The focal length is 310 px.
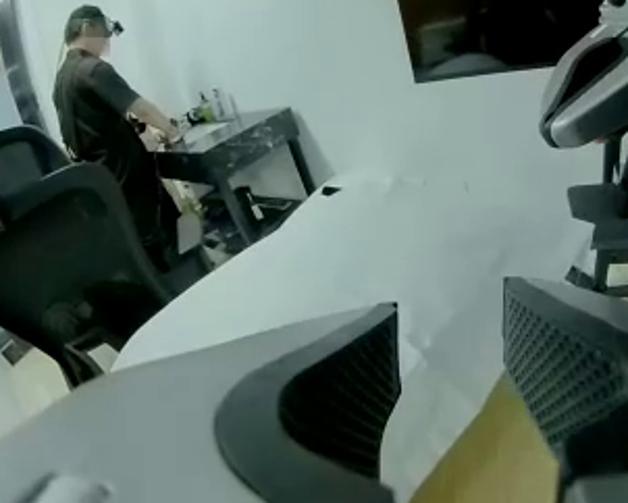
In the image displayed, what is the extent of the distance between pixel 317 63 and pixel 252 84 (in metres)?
0.473

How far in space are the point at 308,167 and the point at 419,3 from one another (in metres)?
1.234

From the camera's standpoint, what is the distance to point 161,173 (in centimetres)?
166.4

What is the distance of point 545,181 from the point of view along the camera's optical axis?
3.144 feet

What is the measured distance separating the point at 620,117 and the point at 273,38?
153.9 centimetres

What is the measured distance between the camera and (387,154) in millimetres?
1328

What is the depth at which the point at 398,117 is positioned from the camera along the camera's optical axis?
3.840 ft

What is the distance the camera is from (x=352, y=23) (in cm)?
101.7

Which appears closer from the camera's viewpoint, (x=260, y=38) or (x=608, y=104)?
(x=608, y=104)

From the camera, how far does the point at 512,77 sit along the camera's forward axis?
2.564ft

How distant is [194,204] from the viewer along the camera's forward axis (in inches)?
82.18

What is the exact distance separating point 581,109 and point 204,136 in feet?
5.352

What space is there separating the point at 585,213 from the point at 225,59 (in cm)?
181.5

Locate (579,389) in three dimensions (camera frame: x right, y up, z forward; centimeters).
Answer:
(6.4, -4.4, 6.7)

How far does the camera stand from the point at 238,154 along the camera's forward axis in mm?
1350

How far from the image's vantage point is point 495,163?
1.038m

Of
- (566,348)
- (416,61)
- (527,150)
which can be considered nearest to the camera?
(566,348)

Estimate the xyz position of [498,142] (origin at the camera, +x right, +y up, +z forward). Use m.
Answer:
(0.663, 0.378, 0.974)

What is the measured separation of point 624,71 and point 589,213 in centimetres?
65.0

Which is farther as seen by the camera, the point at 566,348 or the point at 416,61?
the point at 416,61

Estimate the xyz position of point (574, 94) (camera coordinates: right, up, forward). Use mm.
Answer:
(158, 90, 131)

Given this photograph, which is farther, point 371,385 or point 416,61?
point 416,61

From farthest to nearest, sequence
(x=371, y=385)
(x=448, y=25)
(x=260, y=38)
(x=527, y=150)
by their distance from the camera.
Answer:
(x=260, y=38), (x=527, y=150), (x=448, y=25), (x=371, y=385)
